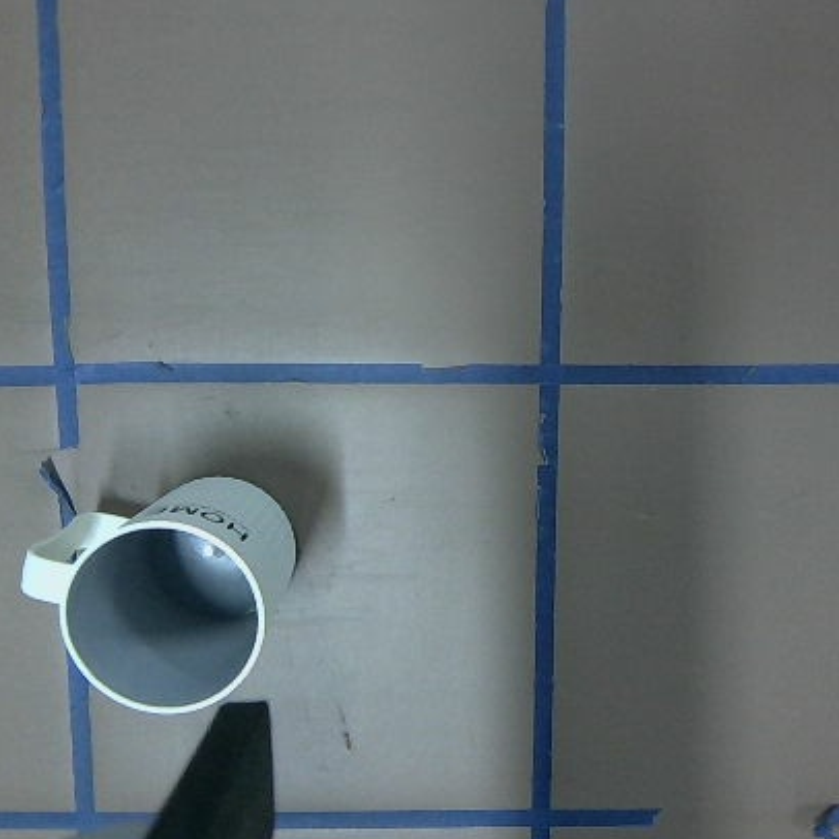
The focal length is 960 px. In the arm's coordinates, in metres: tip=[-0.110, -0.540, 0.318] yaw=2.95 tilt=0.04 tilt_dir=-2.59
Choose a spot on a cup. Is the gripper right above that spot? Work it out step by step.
Cup: pixel (162, 594)
Going straight down, the gripper lands at: (493, 441)
Gap right in the image ~ -0.168 m
Gap up in the image ~ -0.072 m
Image right, in the arm's axes = (cos(yaw), sin(yaw)) = (cos(2.95), sin(2.95)) = (-0.982, 0.190)
Image up, in the arm's axes = (-sin(yaw), cos(yaw)) = (-0.190, -0.982)
Move = gap right * image right + gap up * image up = -0.168 * (-0.982, 0.190) + (-0.072) * (-0.190, -0.982) = (0.179, 0.039) m
Goal = tip + move = (-0.110, -0.540) + (0.179, 0.039) = (0.069, -0.501) m
Distance to move = sqrt(0.179**2 + 0.039**2) = 0.183 m
Lined up (within 0.02 m)? 0.183 >= 0.02, so no
